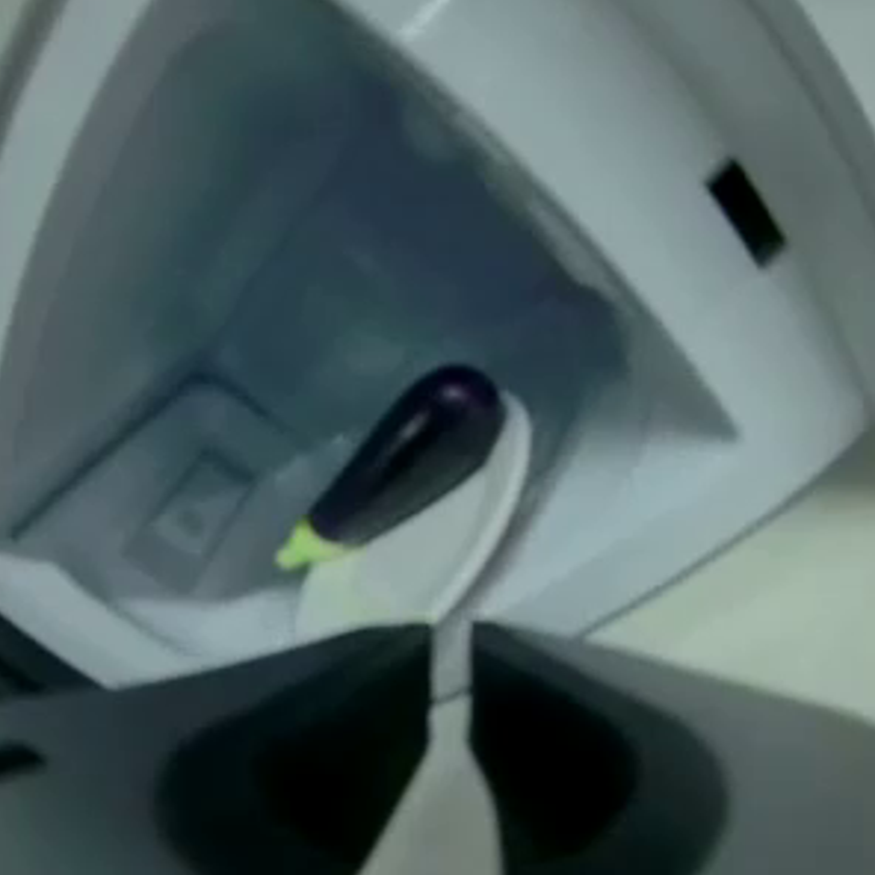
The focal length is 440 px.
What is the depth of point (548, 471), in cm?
17.8
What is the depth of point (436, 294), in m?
0.35
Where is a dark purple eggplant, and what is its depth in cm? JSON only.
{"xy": [412, 444], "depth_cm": 18.0}
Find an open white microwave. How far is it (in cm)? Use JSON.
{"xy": [796, 104], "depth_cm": 5.4}
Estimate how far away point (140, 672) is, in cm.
19.5
